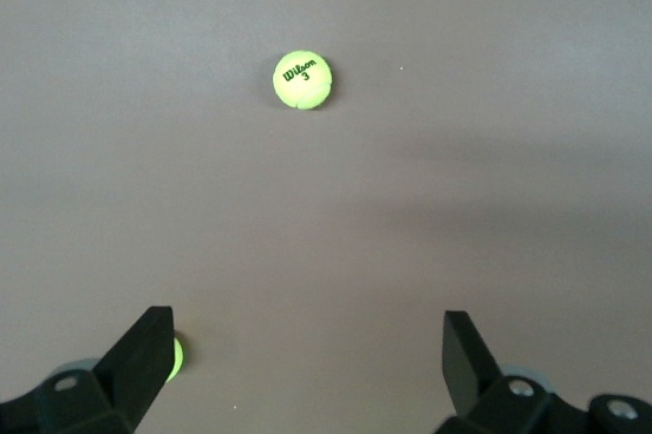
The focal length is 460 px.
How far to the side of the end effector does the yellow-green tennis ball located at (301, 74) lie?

Left: 0.031 meters

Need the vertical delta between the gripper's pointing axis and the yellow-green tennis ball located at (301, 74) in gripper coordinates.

Up: 0.130 meters

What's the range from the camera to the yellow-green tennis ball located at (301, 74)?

0.516 meters

